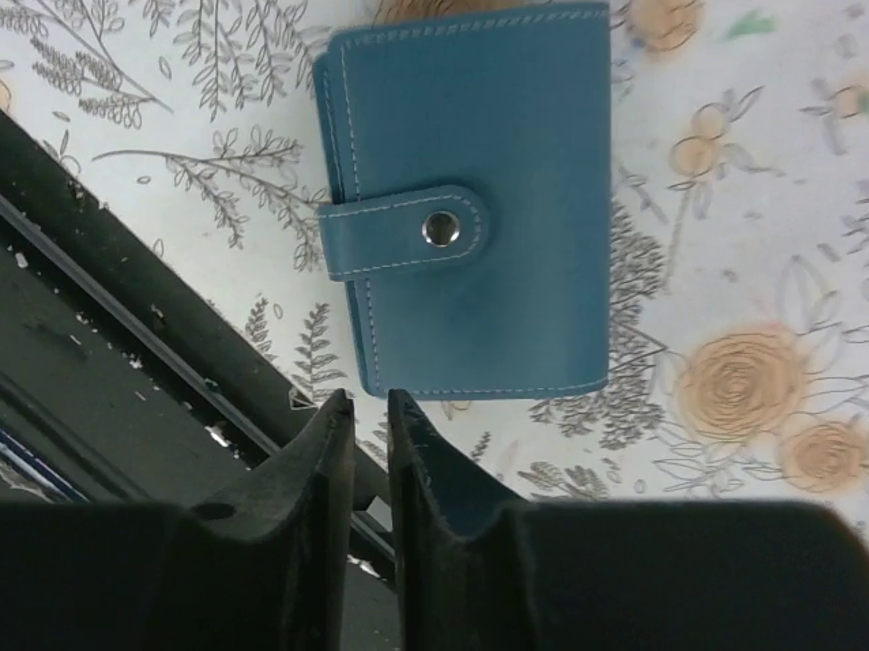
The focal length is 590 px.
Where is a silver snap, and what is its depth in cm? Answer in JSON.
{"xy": [441, 225], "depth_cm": 15.9}
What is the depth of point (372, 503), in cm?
22.5
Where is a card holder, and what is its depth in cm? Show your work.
Position in the image: (466, 120)
Edge pixels: (321, 207), (608, 198)
Apparent size = sqrt((608 - 321)^2 + (207 - 198)^2) = 287 px
Actual size: about 7.8 cm
Distance from the camera = focal length * actual size / apparent size = 590 * 7.8 / 287 = 16.0 cm
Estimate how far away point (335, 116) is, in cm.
15.5
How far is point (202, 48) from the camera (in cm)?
16.9
